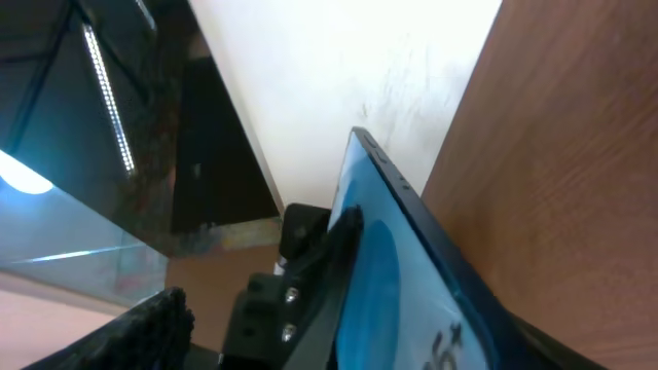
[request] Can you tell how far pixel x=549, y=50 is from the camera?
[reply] 0.367 meters.
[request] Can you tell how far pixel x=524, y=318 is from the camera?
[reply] 0.480 meters.
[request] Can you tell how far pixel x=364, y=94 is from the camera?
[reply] 0.550 meters.
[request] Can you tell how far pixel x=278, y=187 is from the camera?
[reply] 0.773 meters.
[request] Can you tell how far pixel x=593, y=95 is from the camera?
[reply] 0.317 meters.
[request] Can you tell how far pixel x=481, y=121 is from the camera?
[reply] 0.535 meters.
